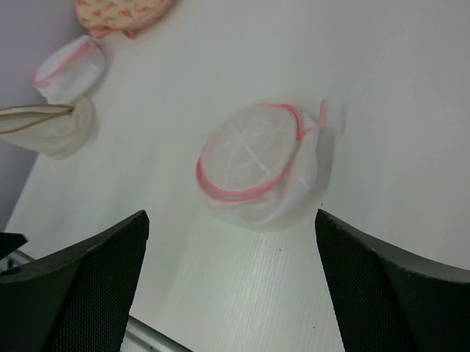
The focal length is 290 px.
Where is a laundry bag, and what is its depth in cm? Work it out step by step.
Pixel: (62, 78)
Opposite edges: (43, 95), (99, 47)
Size in pixels = √((99 − 43)² + (95 − 47)²) = 74 px
Actual size ≈ 16.5 cm
Depth = focal length × actual size / size in pixels = 290 × 16.5 / 74 = 64.7 cm
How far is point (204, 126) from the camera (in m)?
0.49
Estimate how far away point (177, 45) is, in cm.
58.1
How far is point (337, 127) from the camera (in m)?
0.40
